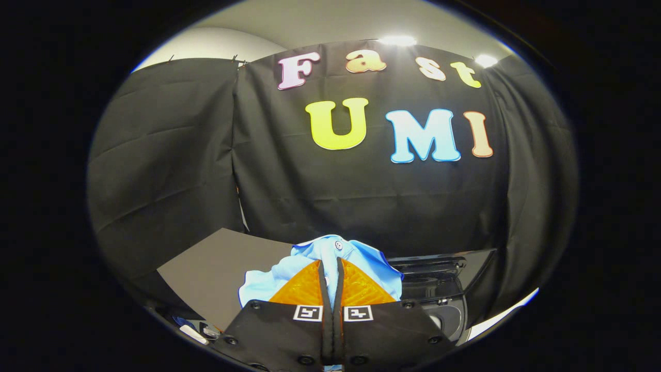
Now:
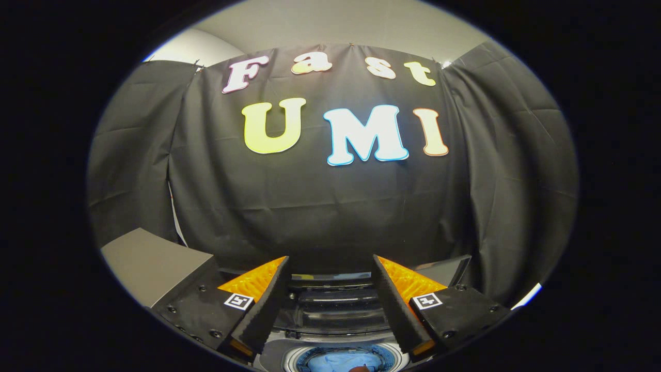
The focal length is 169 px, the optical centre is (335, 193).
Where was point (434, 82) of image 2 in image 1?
[479, 84]
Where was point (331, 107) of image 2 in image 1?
[392, 108]
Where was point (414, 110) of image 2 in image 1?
[464, 113]
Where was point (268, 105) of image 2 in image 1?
[332, 104]
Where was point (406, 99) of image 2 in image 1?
[457, 101]
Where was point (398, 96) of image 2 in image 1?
[450, 98]
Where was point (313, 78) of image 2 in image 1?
[369, 77]
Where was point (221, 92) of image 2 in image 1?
[277, 89]
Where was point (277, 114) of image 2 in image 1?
[341, 113]
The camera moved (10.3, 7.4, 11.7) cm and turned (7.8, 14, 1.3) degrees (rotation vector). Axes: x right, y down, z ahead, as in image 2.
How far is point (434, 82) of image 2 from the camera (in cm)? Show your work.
Match in image 1: (479, 84)
Lens distortion: too large to triangulate
Depth ≈ 69.7 cm
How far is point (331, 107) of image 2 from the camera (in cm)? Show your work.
Match in image 1: (392, 108)
Lens distortion: too large to triangulate
Depth ≈ 67.7 cm
